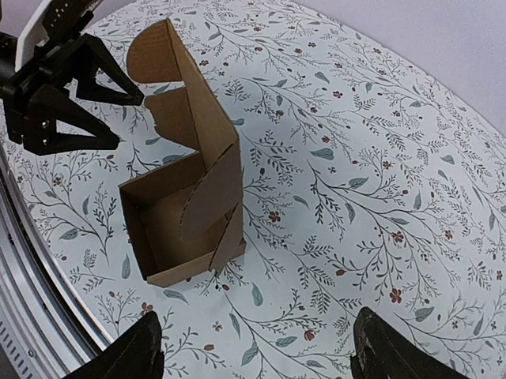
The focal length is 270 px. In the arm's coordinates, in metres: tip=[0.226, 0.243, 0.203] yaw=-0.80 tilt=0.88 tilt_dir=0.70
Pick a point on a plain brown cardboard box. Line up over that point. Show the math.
Plain brown cardboard box: at (194, 219)
Going straight down, the gripper lands at: (241, 314)
Gap right in the image ≈ -0.028 m
Gap up in the image ≈ 0.048 m
Image right, in the arm's axes = (cos(yaw), sin(yaw)) = (cos(-0.80), sin(-0.80)) = (0.697, -0.717)
Image up, in the arm's axes = (-sin(yaw), cos(yaw)) = (0.717, 0.697)
Move = gap right × image right + gap up × image up = -0.028 × (0.697, -0.717) + 0.048 × (0.717, 0.697) = (0.015, 0.054) m
Goal = tip + move = (0.226, 0.243) + (0.015, 0.054) = (0.241, 0.297) m
Distance to move = √(0.015² + 0.054²) = 0.056 m
Lined up to begin with (within 0.02 m)? 0.056 ≥ 0.02, so no
